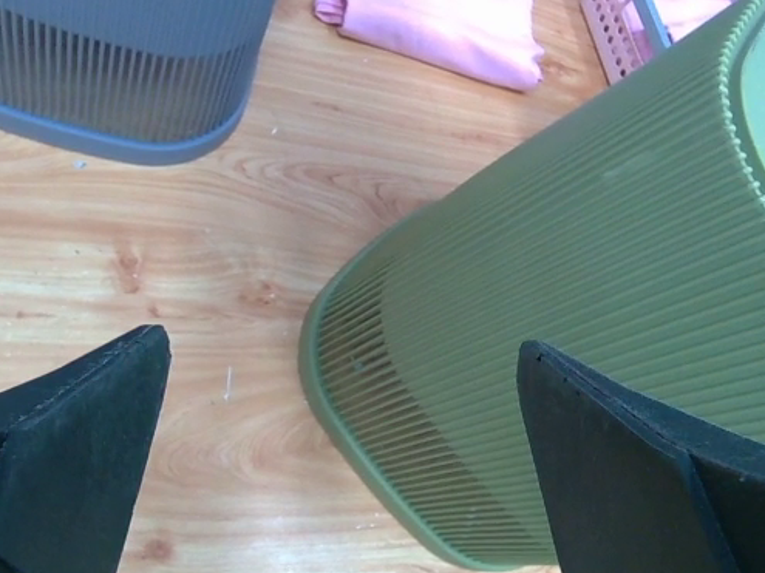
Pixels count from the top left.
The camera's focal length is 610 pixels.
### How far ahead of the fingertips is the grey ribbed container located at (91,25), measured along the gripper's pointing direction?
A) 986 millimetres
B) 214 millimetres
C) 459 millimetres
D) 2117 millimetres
B

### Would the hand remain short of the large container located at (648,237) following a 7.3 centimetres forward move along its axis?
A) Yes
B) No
B

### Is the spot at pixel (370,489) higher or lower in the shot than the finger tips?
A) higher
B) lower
B

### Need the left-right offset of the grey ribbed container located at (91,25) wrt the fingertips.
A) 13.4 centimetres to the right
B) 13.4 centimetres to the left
B

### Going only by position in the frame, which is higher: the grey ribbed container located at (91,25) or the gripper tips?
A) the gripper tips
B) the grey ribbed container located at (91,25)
B

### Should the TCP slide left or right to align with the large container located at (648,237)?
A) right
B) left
A

